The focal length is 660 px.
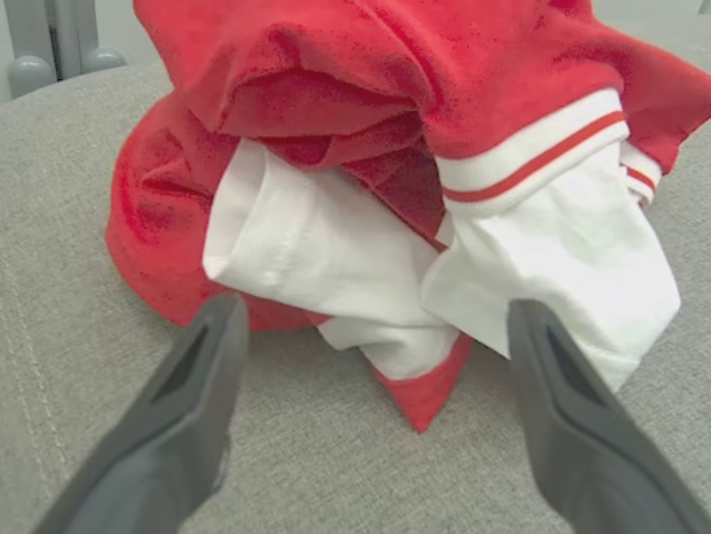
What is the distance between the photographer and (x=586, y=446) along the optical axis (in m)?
0.080

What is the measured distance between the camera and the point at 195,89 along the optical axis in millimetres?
168

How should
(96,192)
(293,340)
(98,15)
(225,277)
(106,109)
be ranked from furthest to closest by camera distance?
1. (98,15)
2. (106,109)
3. (96,192)
4. (293,340)
5. (225,277)

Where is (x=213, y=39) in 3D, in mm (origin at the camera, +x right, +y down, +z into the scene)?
(-39, -62, 178)

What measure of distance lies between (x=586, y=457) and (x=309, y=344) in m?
0.162

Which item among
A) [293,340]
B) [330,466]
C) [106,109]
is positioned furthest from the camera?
[106,109]

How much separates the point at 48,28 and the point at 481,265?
58.0 centimetres

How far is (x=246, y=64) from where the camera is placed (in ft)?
0.503

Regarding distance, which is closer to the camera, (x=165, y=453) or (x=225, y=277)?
(x=165, y=453)

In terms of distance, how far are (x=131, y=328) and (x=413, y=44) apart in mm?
153

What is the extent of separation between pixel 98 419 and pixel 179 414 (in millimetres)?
157

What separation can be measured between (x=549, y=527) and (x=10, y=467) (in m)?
0.185

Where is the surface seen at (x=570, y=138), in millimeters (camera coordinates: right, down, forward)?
(56, -34, 172)

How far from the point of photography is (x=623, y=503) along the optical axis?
0.235ft

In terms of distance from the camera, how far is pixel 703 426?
233mm

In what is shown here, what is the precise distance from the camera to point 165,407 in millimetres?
86

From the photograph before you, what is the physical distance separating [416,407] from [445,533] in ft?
0.127

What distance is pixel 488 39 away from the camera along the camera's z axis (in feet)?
0.532

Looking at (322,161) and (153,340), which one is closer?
(322,161)

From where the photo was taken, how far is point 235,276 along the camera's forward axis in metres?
0.176

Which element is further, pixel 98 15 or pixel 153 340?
pixel 98 15

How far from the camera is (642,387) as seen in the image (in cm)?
24.0

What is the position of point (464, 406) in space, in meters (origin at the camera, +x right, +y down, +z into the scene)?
(0.037, 0.047, 0.224)
